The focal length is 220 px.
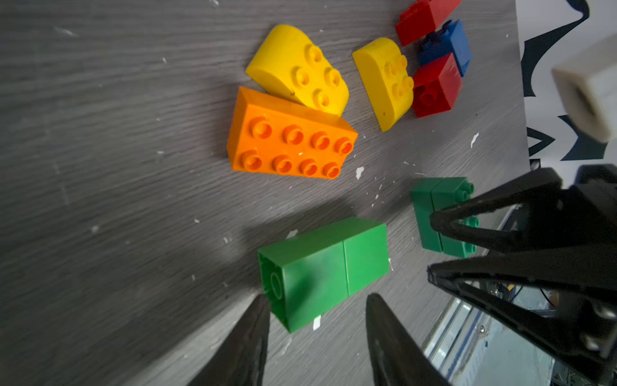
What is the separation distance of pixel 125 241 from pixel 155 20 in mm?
90

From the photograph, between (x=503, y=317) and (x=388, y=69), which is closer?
(x=503, y=317)

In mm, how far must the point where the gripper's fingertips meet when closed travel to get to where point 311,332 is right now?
66

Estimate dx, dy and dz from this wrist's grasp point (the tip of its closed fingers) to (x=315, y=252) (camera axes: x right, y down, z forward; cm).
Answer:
(0.1, -1.9, 1.3)

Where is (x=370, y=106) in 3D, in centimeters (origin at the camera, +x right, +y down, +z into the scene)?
(4.6, -6.0, 17.6)

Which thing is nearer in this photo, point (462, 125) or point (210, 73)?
point (210, 73)

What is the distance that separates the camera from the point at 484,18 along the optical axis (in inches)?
12.62

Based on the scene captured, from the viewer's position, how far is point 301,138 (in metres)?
0.10

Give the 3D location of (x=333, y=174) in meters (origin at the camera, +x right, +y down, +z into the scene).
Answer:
(0.011, -0.006, 0.129)

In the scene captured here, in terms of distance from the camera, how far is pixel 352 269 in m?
0.12

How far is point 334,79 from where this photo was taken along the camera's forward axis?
0.13 metres

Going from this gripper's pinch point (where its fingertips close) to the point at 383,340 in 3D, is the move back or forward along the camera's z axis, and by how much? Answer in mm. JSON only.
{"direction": "back", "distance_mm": 26}

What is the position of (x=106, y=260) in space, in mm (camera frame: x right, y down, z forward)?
(-83, 28, 86)

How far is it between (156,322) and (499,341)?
0.49 m

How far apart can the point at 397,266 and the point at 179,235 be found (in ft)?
0.59

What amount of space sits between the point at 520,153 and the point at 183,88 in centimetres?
59.9

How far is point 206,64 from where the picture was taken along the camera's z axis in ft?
0.35

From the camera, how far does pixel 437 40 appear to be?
19.9 centimetres

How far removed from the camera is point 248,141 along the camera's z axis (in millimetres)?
94

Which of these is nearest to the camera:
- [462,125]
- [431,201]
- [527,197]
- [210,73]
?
[210,73]

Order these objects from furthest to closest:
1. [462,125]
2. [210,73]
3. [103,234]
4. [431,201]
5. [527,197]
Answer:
[462,125]
[431,201]
[527,197]
[210,73]
[103,234]

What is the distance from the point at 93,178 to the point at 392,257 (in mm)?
203

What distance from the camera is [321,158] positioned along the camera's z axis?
0.12m

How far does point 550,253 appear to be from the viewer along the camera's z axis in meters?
0.11

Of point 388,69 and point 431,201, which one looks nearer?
point 388,69

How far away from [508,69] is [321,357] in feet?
1.72

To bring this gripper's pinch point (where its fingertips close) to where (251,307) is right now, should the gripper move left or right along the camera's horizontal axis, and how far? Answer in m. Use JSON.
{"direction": "left", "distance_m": 0.025}
